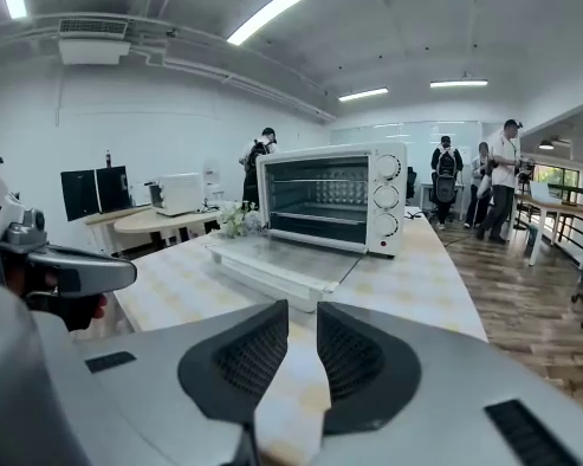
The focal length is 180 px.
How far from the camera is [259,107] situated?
3762mm

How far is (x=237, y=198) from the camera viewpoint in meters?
3.89

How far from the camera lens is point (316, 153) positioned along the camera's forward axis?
0.40m

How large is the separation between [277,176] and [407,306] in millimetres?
494

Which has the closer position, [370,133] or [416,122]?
[416,122]

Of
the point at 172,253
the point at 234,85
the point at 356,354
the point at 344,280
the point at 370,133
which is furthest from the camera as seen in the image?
the point at 370,133

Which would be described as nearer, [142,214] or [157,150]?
[142,214]

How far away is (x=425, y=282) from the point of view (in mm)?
318

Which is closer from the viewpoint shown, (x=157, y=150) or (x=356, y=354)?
(x=356, y=354)

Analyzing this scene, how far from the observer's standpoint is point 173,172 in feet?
9.27

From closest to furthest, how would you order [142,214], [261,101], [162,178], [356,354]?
[356,354] → [162,178] → [142,214] → [261,101]

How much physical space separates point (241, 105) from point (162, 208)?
3505 mm

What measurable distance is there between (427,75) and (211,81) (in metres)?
5.67

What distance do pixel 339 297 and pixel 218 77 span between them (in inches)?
156.53

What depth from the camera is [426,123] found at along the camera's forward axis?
368.6 centimetres

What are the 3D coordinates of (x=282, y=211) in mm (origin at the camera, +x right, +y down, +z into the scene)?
(-33, -75, 619)

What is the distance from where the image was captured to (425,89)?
3.32 m

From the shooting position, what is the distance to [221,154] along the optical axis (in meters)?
3.41

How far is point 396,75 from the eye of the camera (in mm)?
3410

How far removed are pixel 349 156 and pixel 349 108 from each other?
20.655 ft

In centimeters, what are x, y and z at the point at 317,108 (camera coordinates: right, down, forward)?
(75.8, -379.3, 465.6)

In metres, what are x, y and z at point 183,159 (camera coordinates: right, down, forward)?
(-2.022, -1.320, 2.907)

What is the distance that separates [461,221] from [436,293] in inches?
180.40
